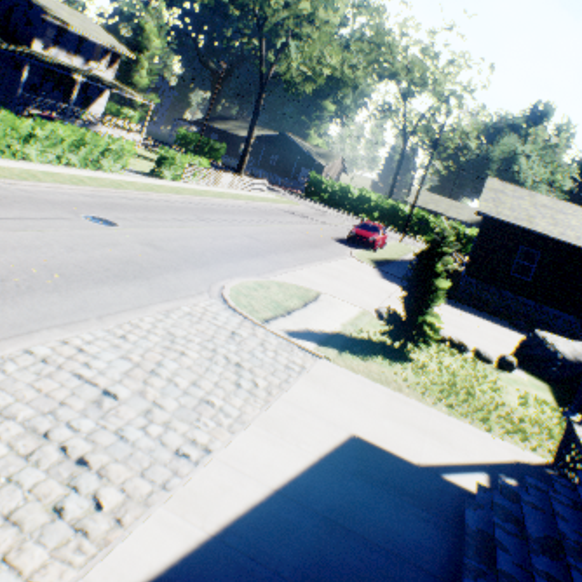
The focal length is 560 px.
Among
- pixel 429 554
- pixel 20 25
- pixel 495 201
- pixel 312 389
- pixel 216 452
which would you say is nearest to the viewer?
pixel 429 554

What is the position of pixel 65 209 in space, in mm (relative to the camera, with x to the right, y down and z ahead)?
(-7106, -2667, 17734)

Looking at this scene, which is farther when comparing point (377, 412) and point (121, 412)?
point (377, 412)

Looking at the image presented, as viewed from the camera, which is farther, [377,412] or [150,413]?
[377,412]

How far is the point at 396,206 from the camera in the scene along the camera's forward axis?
61780 millimetres

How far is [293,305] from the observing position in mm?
15604

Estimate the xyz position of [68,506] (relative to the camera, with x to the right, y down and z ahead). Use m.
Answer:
(-2.14, 2.02, 5.91)

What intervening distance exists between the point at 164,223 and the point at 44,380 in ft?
45.2

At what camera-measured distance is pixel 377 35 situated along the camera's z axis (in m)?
64.6

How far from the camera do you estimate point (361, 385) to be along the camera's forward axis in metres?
11.8

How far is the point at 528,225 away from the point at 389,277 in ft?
24.6

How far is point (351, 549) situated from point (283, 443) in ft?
6.63

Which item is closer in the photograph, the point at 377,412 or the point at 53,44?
the point at 377,412

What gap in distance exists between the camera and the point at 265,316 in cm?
1379

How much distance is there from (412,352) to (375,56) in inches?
2502

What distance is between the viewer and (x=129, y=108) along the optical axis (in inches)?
3008

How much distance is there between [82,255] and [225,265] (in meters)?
5.02

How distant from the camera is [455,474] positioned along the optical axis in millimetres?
9436

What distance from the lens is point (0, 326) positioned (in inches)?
351

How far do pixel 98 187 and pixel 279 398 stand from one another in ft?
54.4

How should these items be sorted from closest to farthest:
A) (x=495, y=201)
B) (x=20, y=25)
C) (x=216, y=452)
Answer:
(x=216, y=452), (x=495, y=201), (x=20, y=25)

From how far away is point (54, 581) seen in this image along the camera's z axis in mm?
5109

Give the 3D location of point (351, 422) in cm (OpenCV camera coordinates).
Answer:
(105, 216, 997)
